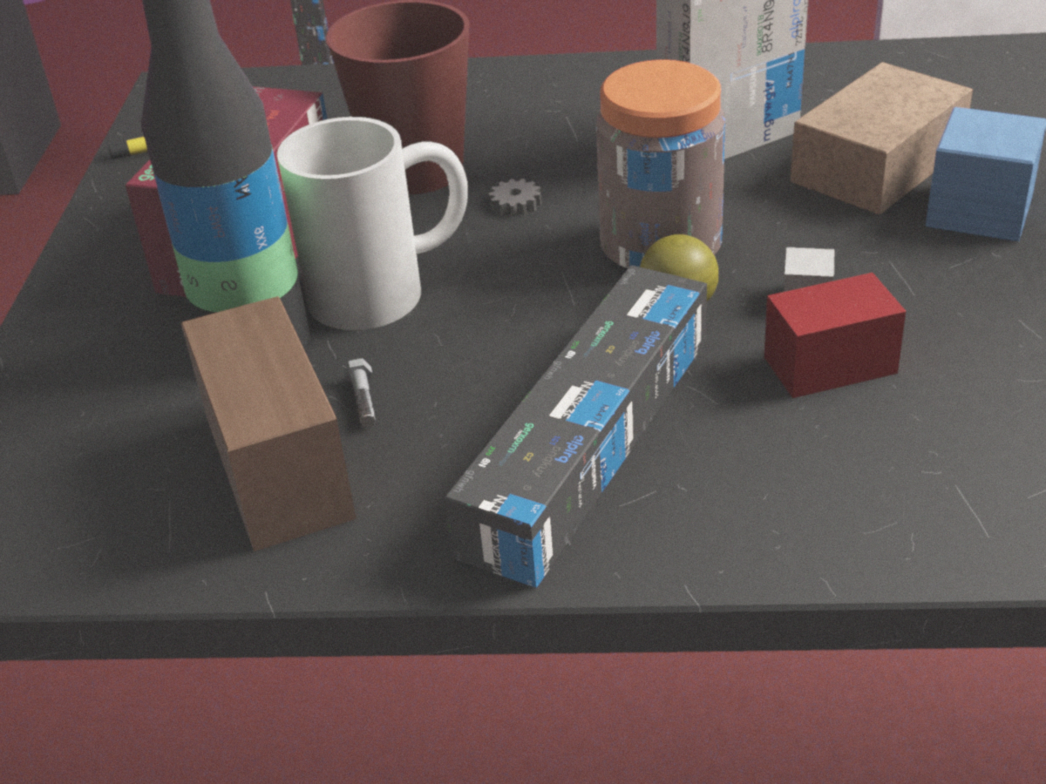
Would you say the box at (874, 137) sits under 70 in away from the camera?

Yes

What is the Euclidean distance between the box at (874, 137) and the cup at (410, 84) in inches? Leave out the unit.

11

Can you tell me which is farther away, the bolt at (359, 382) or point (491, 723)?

point (491, 723)

